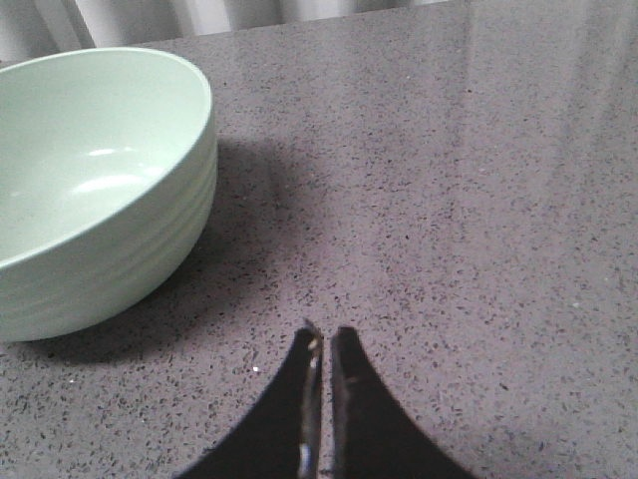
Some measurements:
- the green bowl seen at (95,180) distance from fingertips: 28.1 cm
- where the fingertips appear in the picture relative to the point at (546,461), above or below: above
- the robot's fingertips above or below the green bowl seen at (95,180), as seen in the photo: below
